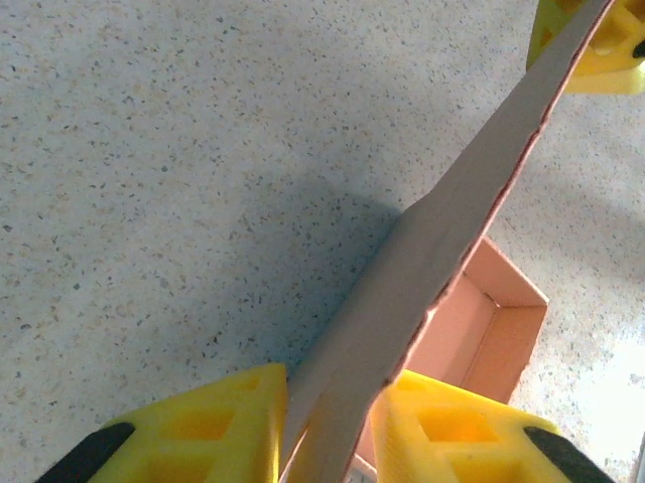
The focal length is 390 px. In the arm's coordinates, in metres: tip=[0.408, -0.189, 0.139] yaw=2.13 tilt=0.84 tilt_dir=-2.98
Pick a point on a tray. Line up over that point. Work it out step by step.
Tray: at (484, 322)
Where the gripper would land: (233, 369)
Gap right in the picture ~ 0.173 m
Gap up in the picture ~ 0.031 m
Picture right, in the arm's axes = (cos(yaw), sin(yaw)) = (cos(2.13), sin(2.13)) = (-0.531, 0.848)
Picture up, in the arm's axes = (-sin(yaw), cos(yaw)) = (-0.848, -0.531)
Move = gap right * picture right + gap up * picture up = 0.173 * (-0.531, 0.848) + 0.031 * (-0.848, -0.531) = (-0.118, 0.130) m
New position = tip + move = (0.408, -0.189) + (-0.118, 0.130) = (0.290, -0.059) m
Length of the move = sqrt((-0.118)**2 + 0.130**2) = 0.176 m
Already lined up (within 0.02 m)? 0.176 >= 0.02, so no
